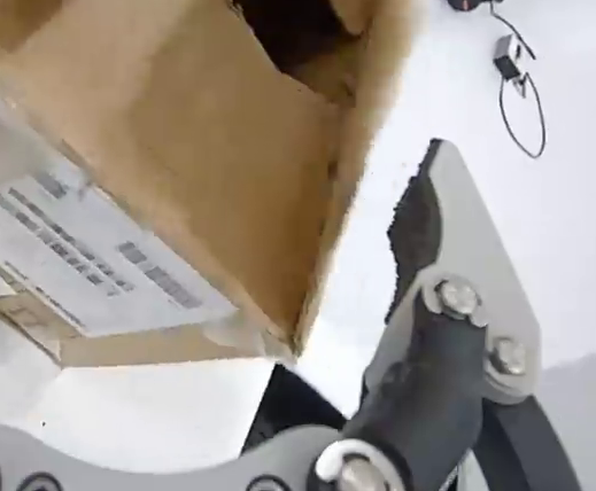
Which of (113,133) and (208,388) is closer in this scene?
(113,133)

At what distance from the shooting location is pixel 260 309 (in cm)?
17.7

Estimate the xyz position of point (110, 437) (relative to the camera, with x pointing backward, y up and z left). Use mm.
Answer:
(-300, -102, 97)

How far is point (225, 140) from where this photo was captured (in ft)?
0.599

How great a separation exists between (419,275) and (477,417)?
25 mm

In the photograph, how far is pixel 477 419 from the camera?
0.085m

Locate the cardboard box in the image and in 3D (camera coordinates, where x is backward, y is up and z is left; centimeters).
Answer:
(151,99), at (-16.2, 4.4, 4.4)

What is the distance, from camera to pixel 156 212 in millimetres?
155

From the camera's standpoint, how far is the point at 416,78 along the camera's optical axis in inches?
89.66

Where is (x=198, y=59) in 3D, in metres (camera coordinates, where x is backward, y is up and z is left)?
(-0.180, 0.063, 0.032)

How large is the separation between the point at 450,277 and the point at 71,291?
152 millimetres

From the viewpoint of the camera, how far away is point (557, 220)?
2.868 meters

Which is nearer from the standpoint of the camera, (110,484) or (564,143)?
(110,484)

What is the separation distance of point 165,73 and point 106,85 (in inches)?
0.97

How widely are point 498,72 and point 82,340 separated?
297.5 cm

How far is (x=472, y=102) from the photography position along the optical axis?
2.573 metres

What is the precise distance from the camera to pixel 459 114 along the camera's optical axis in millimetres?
2467

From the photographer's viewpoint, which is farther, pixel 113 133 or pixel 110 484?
pixel 113 133
